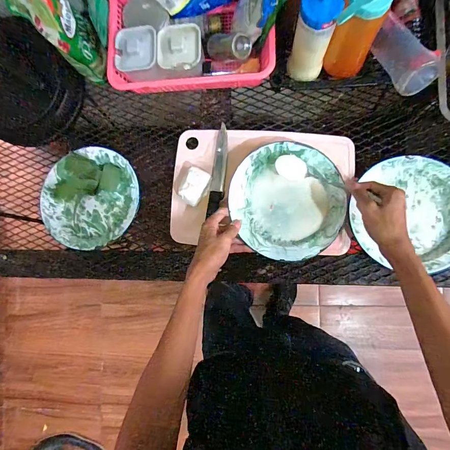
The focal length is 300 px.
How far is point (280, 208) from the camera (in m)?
0.518
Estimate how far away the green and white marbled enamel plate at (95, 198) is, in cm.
62.5
